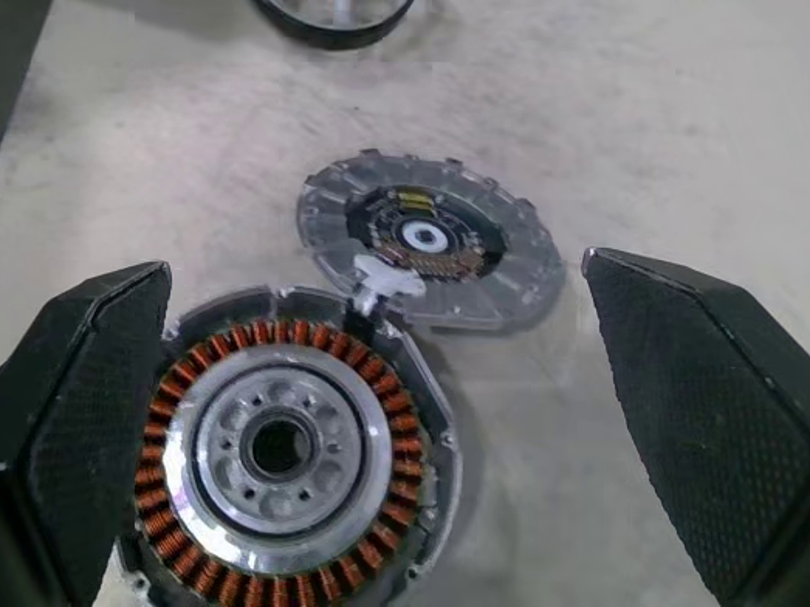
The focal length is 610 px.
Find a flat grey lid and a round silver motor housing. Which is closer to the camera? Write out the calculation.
Flat grey lid: at (428, 237), depth ≈ 21.8 cm
Round silver motor housing: at (284, 443), depth ≈ 16.3 cm
Comparison: 16.3 < 21.8
Closer: round silver motor housing
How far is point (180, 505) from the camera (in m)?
0.152
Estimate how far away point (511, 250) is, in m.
0.218
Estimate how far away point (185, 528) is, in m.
0.150
